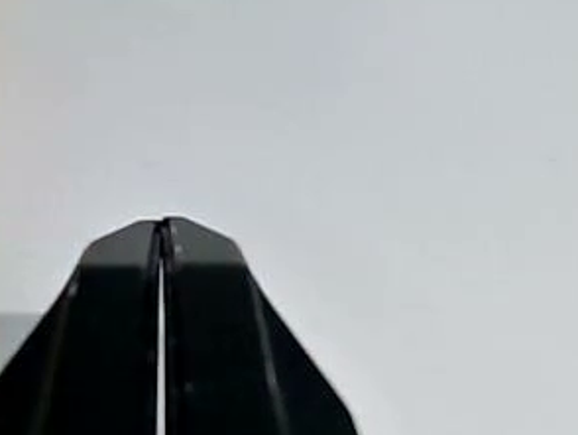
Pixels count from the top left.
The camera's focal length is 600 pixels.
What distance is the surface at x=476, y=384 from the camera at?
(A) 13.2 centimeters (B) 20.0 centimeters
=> A
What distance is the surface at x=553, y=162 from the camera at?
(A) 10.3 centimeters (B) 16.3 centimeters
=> B
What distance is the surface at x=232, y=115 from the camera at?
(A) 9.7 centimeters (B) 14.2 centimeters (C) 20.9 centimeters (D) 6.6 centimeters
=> B
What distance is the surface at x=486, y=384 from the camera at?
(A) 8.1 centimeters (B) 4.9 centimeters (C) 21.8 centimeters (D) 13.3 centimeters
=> D
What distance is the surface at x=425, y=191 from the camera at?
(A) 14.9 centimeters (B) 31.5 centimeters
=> A
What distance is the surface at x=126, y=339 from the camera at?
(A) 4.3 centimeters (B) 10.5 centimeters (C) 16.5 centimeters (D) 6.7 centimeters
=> D
